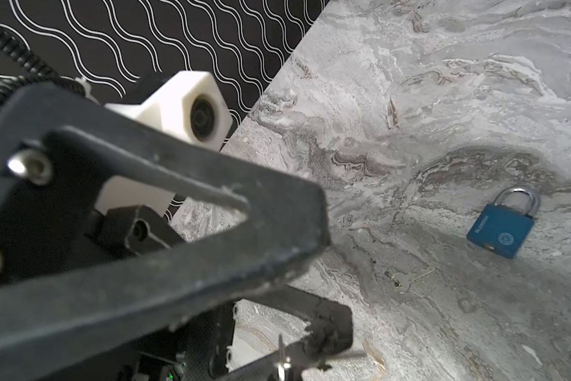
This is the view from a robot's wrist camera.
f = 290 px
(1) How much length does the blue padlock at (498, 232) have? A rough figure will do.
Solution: Somewhere around 7 cm.
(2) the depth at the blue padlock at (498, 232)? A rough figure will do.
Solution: I'd say 25 cm.
